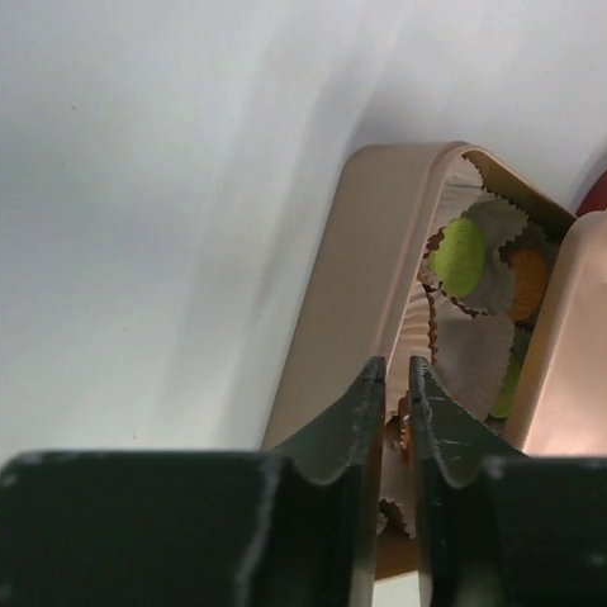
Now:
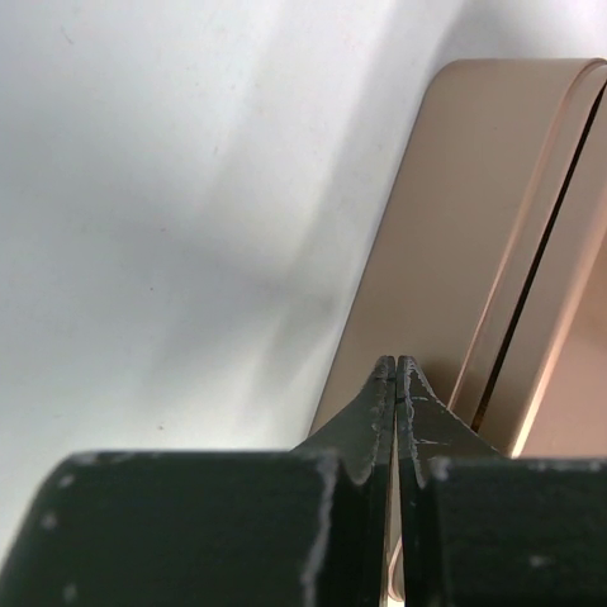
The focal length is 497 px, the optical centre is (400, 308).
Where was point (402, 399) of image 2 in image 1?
on the gripper
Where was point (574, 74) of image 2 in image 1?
[435, 154]
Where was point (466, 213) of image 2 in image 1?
[368, 259]
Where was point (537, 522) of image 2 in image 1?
on the gripper
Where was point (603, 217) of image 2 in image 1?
moved
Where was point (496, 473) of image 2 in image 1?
on the gripper
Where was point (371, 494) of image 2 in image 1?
on the gripper
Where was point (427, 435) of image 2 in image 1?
on the gripper
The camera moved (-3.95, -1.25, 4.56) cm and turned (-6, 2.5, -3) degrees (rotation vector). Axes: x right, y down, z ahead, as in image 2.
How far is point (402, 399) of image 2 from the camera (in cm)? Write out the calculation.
In image 1: it moves with the camera, so can't triangulate
Depth ≈ 10.8 cm
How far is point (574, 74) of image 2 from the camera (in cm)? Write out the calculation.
In image 1: (435, 154)
Lens distortion: small
Corrected for the turn = (435, 154) rotated by (6, -2.5, 3) degrees = (424, 97)
Parallax in x = 424 - 574 = -150 px
Pixels from centre = 424 - 400 = 24 px
Depth = (focal length × move right - pixels from centre × move ahead) / parallax = (497 × (-3.95) - 24 × 4.56) / (-150) = (-1963.15 - 109.44) / (-150) = -2072.59 / (-150) = 13.8 cm
